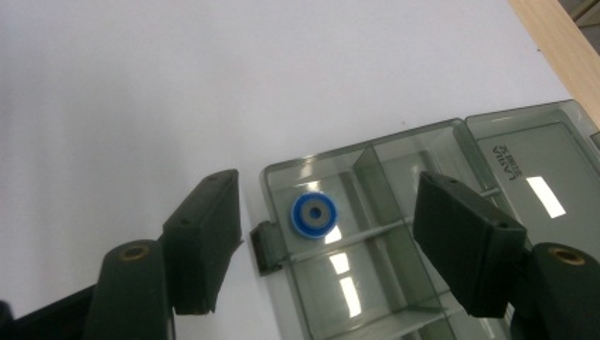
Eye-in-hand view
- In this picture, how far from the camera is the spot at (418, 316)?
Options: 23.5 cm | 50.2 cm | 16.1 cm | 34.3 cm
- 16.1 cm
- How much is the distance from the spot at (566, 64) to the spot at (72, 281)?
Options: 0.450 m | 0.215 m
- 0.450 m
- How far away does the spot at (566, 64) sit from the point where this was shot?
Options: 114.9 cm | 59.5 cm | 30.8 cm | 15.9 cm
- 30.8 cm
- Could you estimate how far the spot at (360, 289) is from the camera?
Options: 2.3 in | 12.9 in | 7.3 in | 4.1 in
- 7.3 in
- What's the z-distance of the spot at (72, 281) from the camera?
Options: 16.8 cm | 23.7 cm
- 16.8 cm
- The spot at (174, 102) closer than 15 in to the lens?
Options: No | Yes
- Yes
